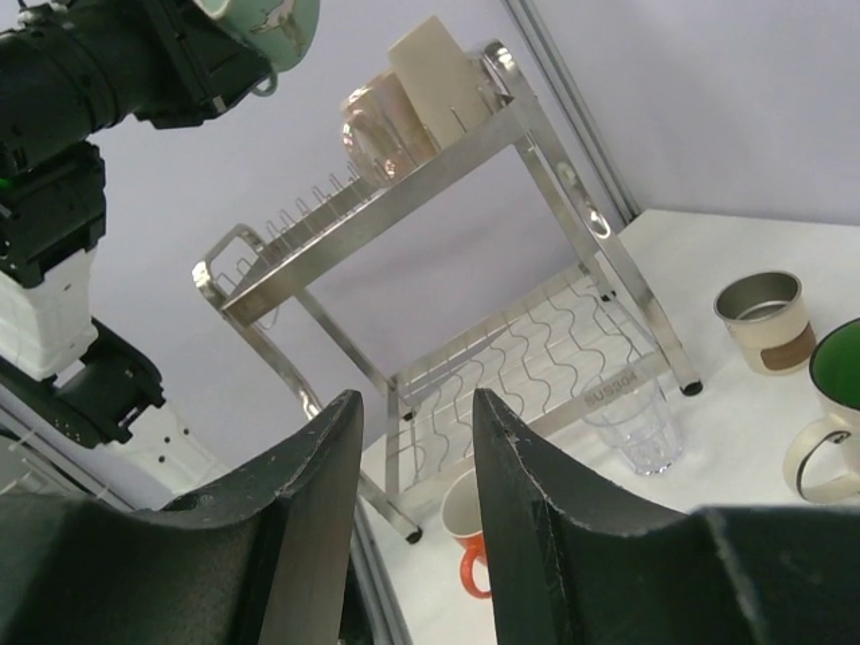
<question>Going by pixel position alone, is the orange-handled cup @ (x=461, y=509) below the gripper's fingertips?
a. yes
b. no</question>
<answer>a</answer>
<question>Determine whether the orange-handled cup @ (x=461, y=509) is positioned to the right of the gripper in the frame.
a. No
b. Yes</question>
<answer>b</answer>
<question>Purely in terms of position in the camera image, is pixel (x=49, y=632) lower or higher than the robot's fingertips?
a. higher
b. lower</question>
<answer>b</answer>
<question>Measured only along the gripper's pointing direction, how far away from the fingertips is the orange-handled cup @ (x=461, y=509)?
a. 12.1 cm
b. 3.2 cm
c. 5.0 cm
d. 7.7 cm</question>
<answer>a</answer>
